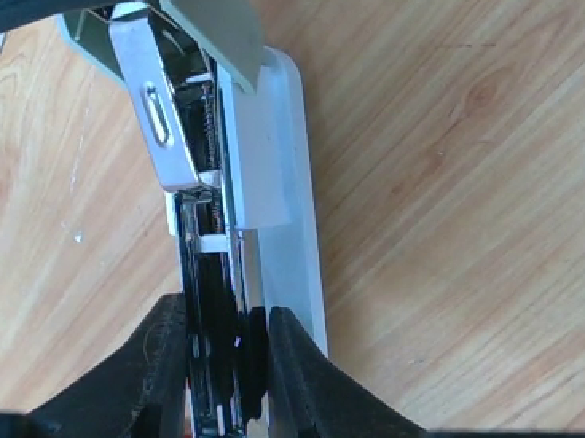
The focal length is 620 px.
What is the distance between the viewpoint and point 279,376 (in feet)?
0.313

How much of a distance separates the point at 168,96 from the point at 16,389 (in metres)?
0.150

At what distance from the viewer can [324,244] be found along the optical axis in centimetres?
16.7

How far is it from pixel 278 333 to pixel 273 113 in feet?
0.170

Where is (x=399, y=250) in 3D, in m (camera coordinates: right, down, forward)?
(0.027, 0.008, 0.160)

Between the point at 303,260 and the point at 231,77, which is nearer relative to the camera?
the point at 231,77

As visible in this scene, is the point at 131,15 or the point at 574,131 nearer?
the point at 131,15

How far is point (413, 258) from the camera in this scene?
0.522 feet

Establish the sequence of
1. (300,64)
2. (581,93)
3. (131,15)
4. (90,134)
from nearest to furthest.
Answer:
(131,15) → (581,93) → (300,64) → (90,134)

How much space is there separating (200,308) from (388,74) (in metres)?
0.072

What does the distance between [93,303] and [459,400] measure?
115 millimetres

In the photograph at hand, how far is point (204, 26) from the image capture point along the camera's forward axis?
11.6 cm

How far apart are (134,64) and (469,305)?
97 mm

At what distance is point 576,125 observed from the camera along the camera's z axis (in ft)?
0.465

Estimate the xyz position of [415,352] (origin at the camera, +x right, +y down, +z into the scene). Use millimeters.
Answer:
(31, 35, 163)

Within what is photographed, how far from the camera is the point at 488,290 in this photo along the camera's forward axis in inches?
6.07

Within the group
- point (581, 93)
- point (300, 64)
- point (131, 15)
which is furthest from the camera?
point (300, 64)

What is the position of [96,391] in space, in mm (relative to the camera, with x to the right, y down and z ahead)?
(-28, 25, 86)

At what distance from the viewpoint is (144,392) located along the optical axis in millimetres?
86

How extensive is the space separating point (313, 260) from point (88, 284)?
0.084 m

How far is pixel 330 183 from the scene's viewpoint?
16.4 cm

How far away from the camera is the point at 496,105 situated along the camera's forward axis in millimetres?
147

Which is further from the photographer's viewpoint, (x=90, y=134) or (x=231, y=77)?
(x=90, y=134)
